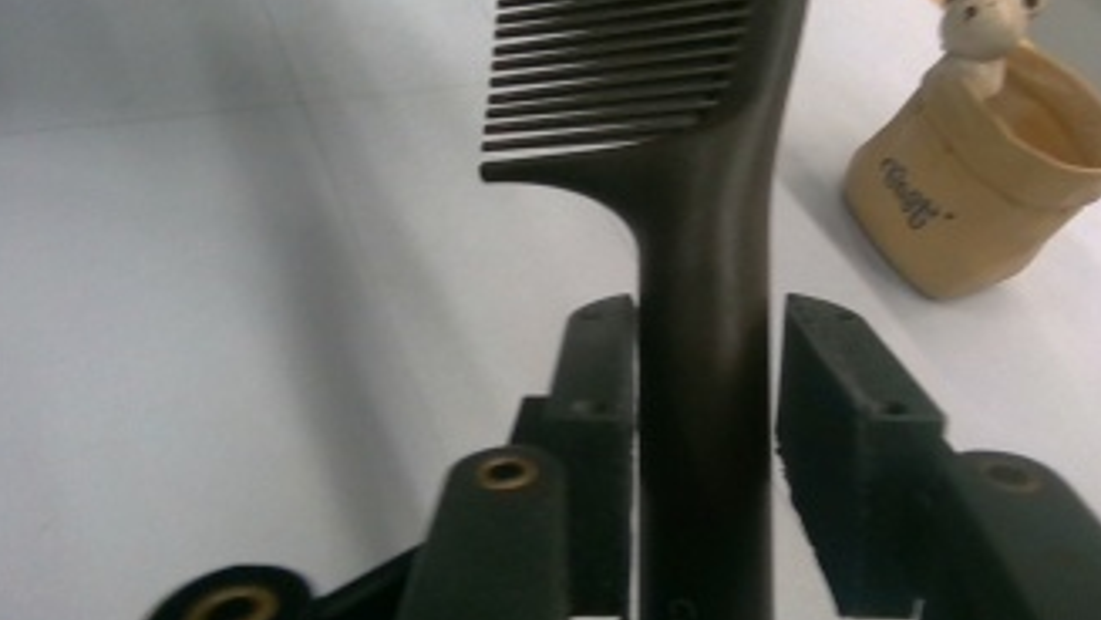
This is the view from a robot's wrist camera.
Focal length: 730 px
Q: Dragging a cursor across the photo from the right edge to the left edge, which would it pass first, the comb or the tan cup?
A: the tan cup
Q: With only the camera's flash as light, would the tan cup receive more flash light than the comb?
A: no
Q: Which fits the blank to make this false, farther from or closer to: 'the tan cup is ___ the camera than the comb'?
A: closer to
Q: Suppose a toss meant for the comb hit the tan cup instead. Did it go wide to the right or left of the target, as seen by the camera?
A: right
